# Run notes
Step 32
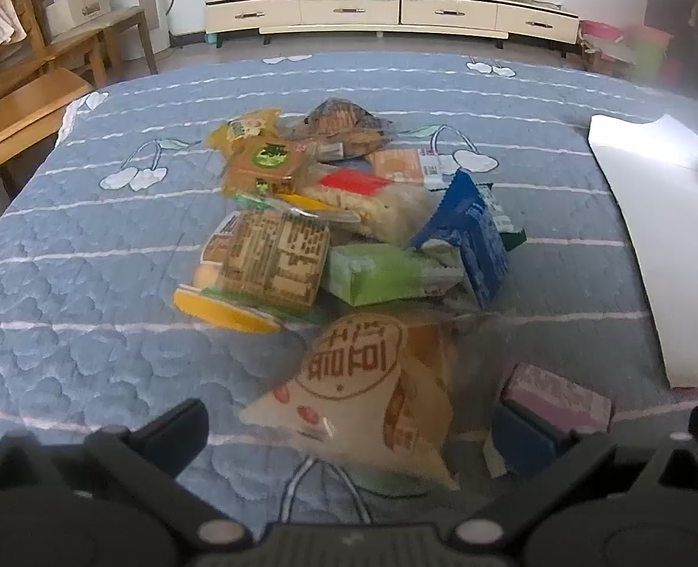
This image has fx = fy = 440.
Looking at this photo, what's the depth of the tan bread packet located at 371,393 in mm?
138 mm
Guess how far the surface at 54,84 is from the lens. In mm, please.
803 mm
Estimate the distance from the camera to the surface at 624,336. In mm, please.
200 mm
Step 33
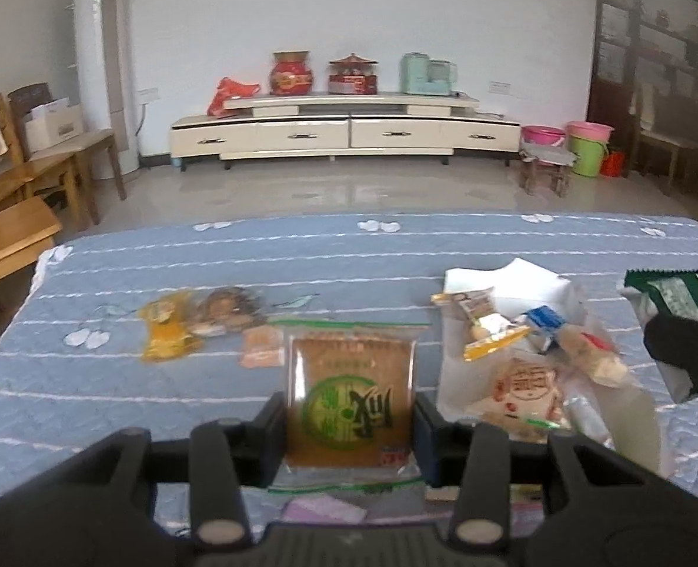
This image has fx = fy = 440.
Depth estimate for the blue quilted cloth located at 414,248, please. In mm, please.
590 mm
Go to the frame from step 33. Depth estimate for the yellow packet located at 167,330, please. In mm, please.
386 mm
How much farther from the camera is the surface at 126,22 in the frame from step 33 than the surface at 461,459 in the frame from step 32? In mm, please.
2258 mm
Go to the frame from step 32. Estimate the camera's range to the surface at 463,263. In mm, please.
200 mm
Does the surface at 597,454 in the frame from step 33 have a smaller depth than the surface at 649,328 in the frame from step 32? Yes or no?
Yes
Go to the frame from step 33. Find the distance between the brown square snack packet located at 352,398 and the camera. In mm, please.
121 mm
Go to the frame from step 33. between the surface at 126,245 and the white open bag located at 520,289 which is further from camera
The surface at 126,245
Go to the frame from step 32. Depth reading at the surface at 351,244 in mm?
219 mm
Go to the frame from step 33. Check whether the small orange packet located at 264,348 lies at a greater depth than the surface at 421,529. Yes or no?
Yes
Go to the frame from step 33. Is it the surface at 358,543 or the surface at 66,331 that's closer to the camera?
The surface at 358,543
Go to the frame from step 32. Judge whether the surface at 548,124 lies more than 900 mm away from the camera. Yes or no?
No
